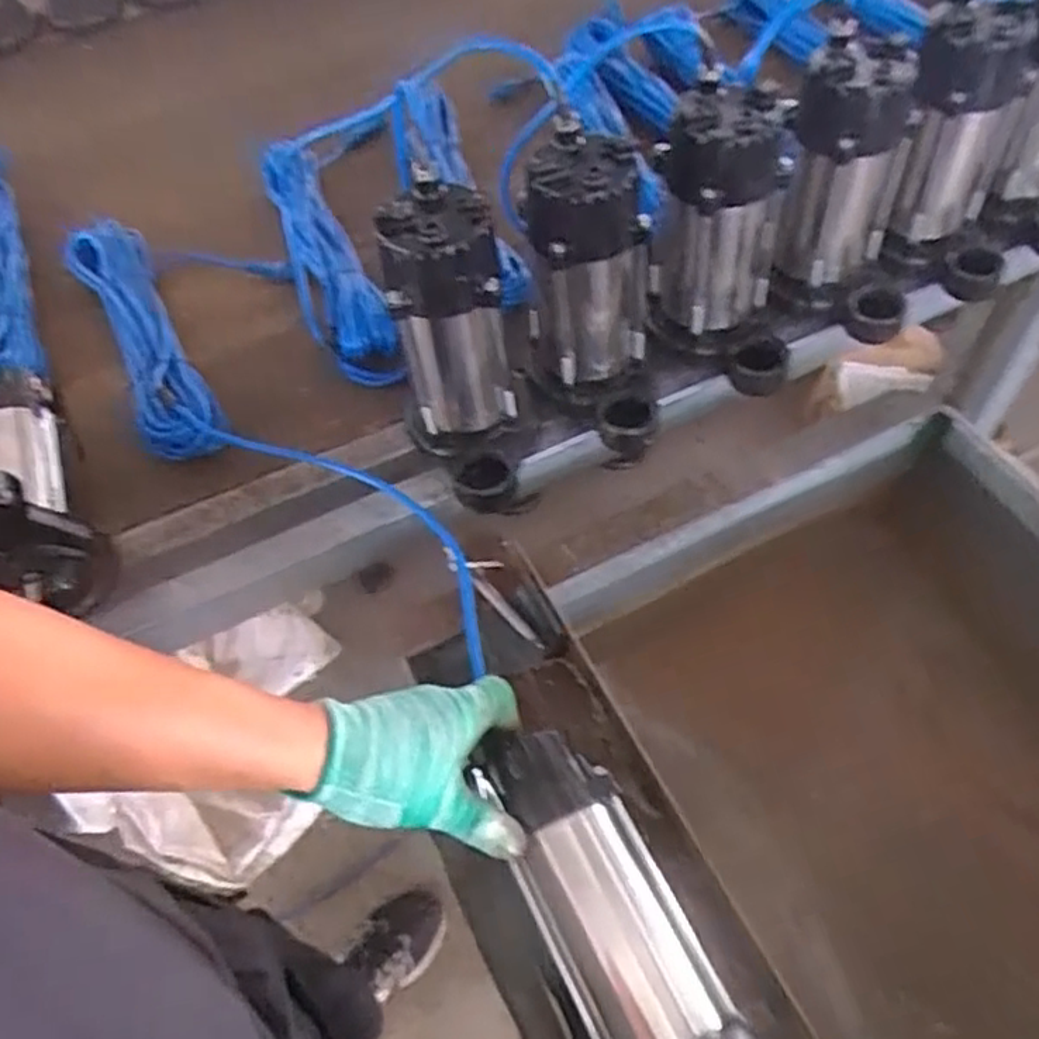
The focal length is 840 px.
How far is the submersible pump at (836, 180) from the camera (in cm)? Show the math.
Opposite edges: (853, 20), (836, 318)
Real size ≈ 27.7 cm
Apparent size = √((853 − 836)² + (318 − 20)²) = 298 px
Distance = focal length × real size ÷ apparent size = 840 × 27.7 ÷ 298 = 78.1 cm
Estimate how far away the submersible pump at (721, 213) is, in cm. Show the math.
Opposite edges: (741, 83), (733, 388)
Real size ≈ 26.8 cm
Apparent size = √((741 − 733)² + (388 − 83)²) = 305 px
Distance = focal length × real size ÷ apparent size = 840 × 26.8 ÷ 305 = 73.8 cm
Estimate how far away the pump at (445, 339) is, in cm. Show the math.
Opposite edges: (416, 163), (491, 513)
Real size ≈ 29.5 cm
Apparent size = √((491 − 416)² + (513 − 163)²) = 358 px
Distance = focal length × real size ÷ apparent size = 840 × 29.5 ÷ 358 = 69.2 cm
